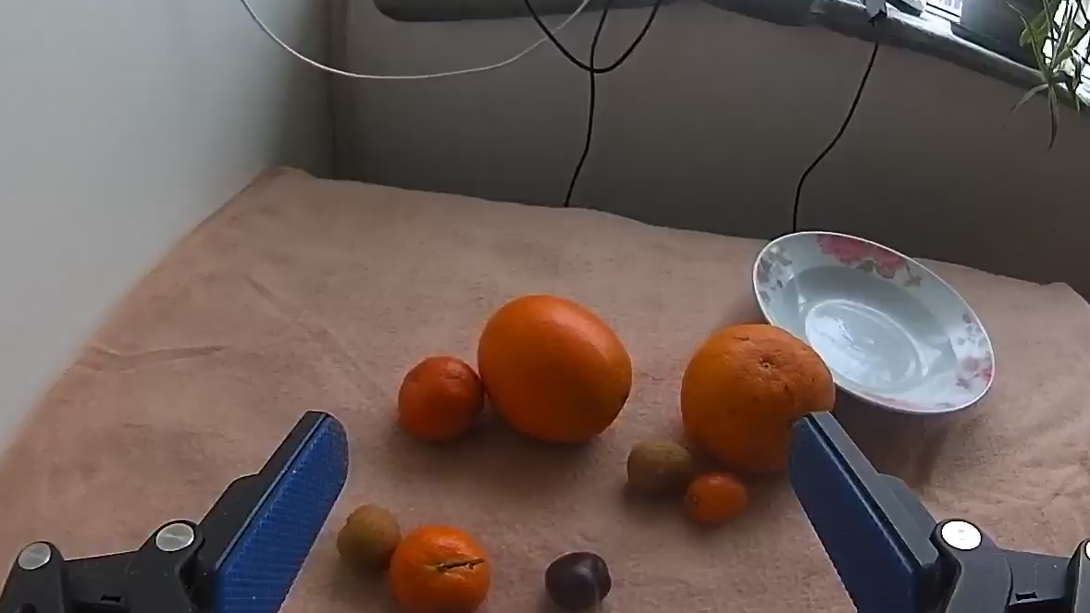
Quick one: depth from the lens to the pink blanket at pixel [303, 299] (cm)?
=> 32.4
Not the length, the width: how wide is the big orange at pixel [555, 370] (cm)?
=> 7.2
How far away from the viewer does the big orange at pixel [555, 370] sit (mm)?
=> 242
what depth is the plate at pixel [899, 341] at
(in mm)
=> 346
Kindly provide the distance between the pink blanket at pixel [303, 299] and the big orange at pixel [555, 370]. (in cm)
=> 17.9
